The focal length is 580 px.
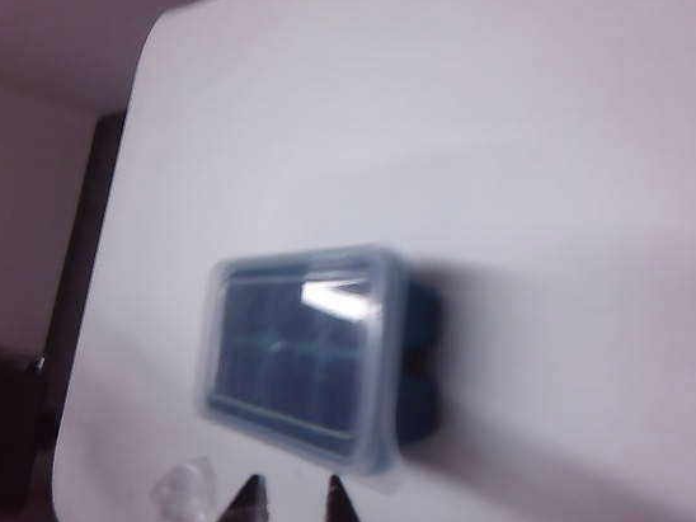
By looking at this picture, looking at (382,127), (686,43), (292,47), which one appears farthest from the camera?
(292,47)

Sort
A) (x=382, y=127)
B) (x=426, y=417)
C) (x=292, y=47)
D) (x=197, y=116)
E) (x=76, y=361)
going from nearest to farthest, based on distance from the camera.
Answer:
1. (x=426, y=417)
2. (x=382, y=127)
3. (x=292, y=47)
4. (x=197, y=116)
5. (x=76, y=361)

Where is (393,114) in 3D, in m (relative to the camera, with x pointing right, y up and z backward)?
(0.019, 0.062, -0.244)

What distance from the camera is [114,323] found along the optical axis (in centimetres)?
46.0

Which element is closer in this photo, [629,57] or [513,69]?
[629,57]

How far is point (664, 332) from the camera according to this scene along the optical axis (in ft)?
0.469

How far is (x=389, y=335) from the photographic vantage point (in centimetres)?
18.2

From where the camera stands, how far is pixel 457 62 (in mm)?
221

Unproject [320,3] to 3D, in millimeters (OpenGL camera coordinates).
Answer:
(-15, 141, -316)

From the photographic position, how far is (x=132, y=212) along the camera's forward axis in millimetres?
483

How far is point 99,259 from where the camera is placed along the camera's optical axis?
1.753ft

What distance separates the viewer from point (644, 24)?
166 mm

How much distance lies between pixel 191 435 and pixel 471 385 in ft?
0.650

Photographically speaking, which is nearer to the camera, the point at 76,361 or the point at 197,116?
the point at 197,116

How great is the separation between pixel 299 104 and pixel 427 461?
19.7cm

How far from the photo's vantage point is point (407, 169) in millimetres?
229

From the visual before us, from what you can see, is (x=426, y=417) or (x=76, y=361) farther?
(x=76, y=361)

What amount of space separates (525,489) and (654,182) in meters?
0.091

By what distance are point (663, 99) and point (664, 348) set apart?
0.067 meters

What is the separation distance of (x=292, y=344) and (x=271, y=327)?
0.69 inches

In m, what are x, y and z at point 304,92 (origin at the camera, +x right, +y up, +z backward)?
(-0.023, 0.090, -0.307)

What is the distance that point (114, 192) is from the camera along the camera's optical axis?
0.541m

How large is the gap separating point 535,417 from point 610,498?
28mm
